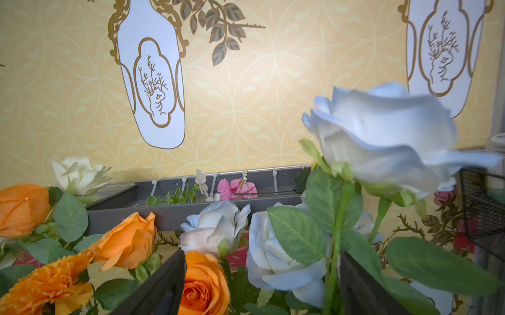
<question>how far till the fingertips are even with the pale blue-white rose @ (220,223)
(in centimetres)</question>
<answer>I'd say 6.7 cm.</answer>
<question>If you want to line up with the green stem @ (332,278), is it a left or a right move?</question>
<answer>Right, judging by the image.</answer>
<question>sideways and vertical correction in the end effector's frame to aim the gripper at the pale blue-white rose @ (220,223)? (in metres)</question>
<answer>Shift 0.039 m to the left and 0.045 m down.</answer>
